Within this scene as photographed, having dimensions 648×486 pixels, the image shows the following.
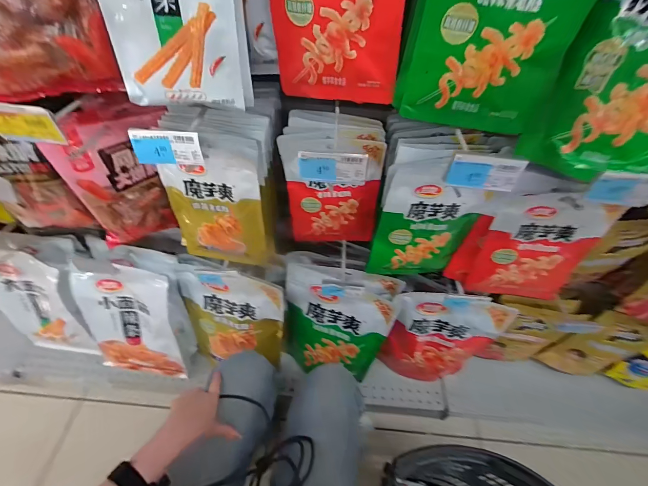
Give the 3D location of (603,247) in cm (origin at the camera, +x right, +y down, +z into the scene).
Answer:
(48.5, 0.8, 54.4)

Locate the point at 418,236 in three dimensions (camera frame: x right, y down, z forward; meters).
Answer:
(0.163, -0.012, 0.543)

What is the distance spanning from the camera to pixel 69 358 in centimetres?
92.1

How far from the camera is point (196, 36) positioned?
359mm

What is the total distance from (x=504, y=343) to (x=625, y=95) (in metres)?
0.660

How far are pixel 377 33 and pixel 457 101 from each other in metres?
0.135

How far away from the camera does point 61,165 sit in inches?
18.87

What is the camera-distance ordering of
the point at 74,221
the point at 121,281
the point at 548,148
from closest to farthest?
the point at 548,148
the point at 74,221
the point at 121,281

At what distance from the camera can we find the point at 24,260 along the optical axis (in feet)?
2.247

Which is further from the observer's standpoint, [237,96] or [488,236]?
[488,236]

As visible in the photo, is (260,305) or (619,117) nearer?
(619,117)

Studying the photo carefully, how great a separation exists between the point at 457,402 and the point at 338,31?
3.838 feet

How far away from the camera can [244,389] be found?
550 mm

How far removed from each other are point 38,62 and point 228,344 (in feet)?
2.118

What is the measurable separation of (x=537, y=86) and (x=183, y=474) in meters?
0.731

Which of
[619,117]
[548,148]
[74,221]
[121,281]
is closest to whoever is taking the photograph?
[619,117]

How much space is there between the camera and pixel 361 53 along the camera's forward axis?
1.348 feet

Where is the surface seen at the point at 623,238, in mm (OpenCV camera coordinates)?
(480, -8, 503)

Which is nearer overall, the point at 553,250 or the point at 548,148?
the point at 548,148

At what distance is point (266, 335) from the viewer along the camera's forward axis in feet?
2.501

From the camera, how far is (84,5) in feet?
1.137

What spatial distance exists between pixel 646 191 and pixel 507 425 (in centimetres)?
91.4

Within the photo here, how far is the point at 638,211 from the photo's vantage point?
0.466 metres
